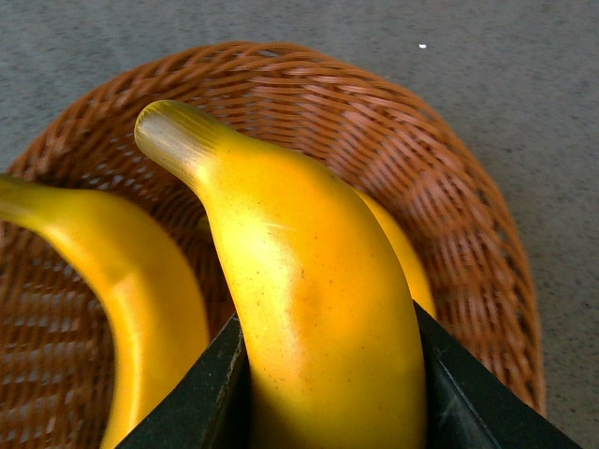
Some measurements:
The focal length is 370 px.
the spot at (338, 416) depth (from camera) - 7 centimeters
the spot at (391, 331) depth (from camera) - 7 centimeters
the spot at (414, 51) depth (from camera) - 26 centimeters
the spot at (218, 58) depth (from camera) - 17 centimeters
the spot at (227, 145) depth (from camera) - 9 centimeters
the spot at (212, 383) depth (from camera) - 7 centimeters
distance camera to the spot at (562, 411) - 21 centimeters
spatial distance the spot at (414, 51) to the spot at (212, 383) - 27 centimeters
